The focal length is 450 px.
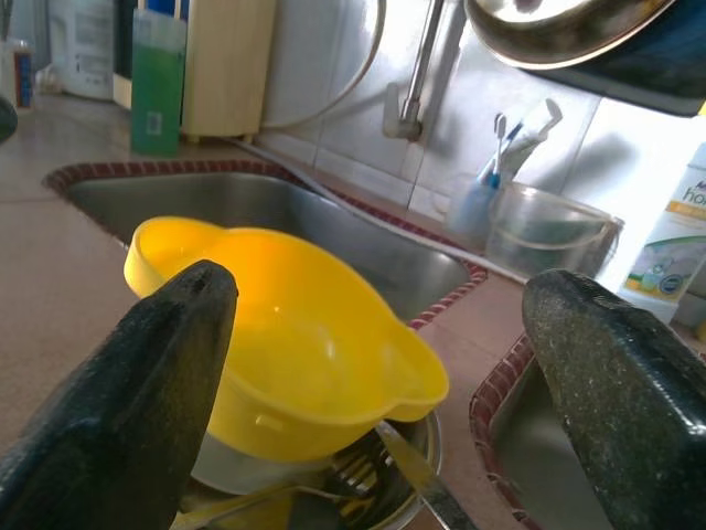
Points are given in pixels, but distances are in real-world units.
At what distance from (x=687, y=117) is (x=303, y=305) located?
46.0 centimetres

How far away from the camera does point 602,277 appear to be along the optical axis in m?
0.449

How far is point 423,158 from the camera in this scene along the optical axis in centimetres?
62.8

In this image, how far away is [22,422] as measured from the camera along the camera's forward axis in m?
0.190

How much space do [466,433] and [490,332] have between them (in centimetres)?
13.2

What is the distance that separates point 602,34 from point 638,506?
0.486 m

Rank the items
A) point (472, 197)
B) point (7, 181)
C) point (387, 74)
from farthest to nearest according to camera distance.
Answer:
point (387, 74), point (472, 197), point (7, 181)

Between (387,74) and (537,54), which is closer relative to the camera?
(537,54)

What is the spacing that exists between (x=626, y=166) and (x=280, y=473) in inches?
19.49

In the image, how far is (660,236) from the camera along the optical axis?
1.327ft

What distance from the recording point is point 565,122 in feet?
1.703

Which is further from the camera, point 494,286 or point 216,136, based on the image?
point 216,136

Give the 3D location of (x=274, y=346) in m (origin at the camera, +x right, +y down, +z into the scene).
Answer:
(-0.039, 0.043, 0.215)

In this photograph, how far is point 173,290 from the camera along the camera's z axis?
7.8 centimetres

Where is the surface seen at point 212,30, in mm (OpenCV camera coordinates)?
(-195, -311, 608)

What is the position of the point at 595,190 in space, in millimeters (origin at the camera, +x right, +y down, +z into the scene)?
(279, -78, 515)

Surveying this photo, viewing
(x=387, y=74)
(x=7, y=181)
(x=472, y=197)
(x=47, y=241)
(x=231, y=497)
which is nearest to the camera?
(x=231, y=497)

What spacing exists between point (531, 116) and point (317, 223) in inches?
12.23

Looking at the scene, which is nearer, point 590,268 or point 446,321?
point 446,321

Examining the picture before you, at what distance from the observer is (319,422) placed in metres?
0.148

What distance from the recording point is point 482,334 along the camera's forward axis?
36.2 centimetres

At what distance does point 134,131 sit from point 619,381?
0.619 m

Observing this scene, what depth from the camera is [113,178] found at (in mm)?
511
